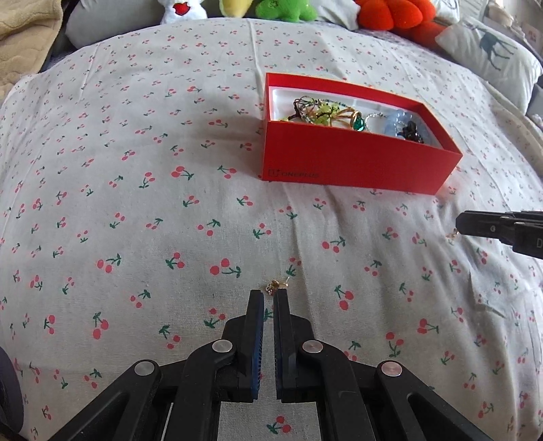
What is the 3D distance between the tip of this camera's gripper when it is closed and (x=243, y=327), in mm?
42

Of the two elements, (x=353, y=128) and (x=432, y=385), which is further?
(x=353, y=128)

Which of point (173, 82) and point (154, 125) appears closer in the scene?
point (154, 125)

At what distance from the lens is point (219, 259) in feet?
0.509

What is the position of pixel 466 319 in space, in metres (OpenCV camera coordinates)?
(0.147, 0.069, 0.138)

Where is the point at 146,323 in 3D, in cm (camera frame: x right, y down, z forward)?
(-7.5, 5.6, 12.7)

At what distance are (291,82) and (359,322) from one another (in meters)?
0.214

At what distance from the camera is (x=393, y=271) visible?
163mm

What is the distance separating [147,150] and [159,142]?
0.046 ft

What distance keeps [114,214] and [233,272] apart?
0.336 ft

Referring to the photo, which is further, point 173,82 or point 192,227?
point 173,82

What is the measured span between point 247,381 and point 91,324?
0.121 metres

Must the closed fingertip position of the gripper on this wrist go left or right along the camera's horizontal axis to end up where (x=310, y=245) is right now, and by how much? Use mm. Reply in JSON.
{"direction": "right", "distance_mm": 27}

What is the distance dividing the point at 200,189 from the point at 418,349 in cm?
19.0

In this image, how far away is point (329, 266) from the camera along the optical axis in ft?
0.530

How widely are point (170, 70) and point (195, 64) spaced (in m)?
0.039

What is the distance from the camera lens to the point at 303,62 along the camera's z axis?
331 millimetres

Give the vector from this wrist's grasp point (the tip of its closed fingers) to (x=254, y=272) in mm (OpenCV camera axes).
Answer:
(-11, -7, 23)

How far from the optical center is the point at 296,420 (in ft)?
0.335

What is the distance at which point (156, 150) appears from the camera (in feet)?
0.657

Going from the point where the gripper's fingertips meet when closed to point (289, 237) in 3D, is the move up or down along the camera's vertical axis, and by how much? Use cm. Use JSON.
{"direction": "up", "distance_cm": 2.9}

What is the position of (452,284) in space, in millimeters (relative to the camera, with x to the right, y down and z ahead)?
(144, 44, 158)

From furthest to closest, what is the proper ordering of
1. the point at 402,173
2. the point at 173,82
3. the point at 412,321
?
the point at 173,82
the point at 402,173
the point at 412,321

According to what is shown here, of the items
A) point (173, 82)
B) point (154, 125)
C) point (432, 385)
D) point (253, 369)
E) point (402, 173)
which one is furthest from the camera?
point (173, 82)

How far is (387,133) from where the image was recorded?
198 millimetres

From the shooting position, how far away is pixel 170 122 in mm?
226

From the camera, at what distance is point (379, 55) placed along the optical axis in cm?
37.4
